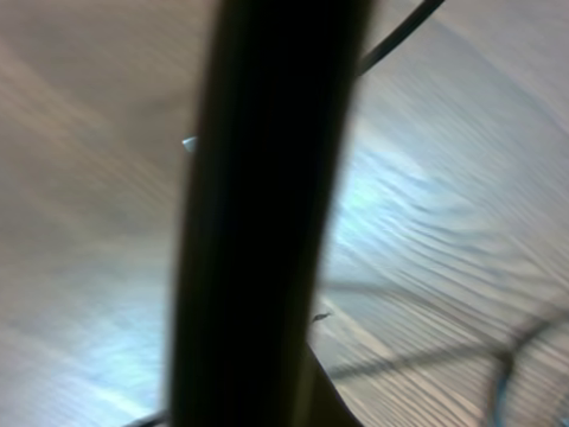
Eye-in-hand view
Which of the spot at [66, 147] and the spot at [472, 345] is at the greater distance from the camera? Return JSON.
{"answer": "spot at [472, 345]"}
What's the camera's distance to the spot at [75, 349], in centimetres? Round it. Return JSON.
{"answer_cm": 29}
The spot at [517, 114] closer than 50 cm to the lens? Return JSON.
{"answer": true}
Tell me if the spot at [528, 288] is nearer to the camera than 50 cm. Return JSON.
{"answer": true}
